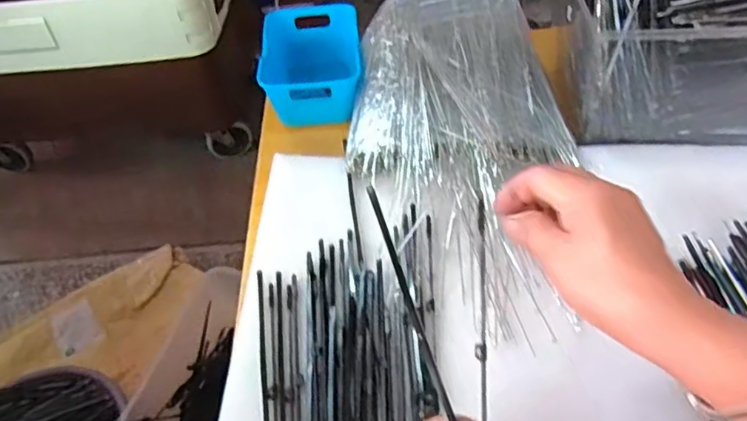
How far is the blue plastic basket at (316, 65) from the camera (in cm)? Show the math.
Endpoints: (309, 4), (309, 126)
Physical span ≈ 13.8 cm
Apparent span = 126 - 4 = 122 px
Focal length ≈ 590 px
Depth = focal length · physical span / apparent span = 590 · 13.8 / 122 = 66.7 cm
